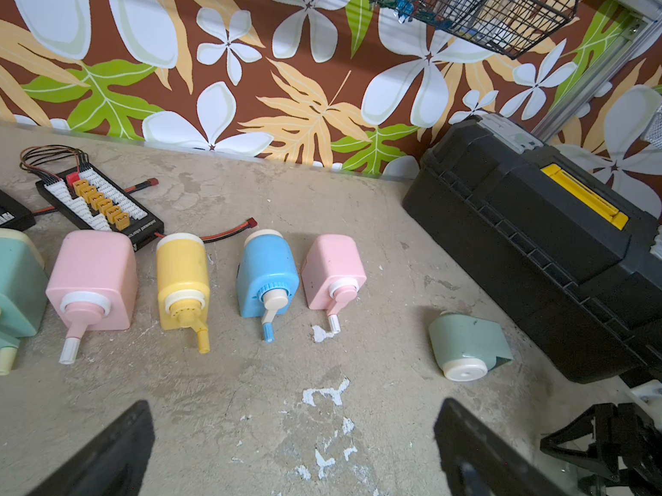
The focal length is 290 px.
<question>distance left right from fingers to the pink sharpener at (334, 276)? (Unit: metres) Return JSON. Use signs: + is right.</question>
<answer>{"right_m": 0.041}</answer>
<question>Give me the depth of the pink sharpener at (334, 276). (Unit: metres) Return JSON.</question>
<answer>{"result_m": 0.325}</answer>
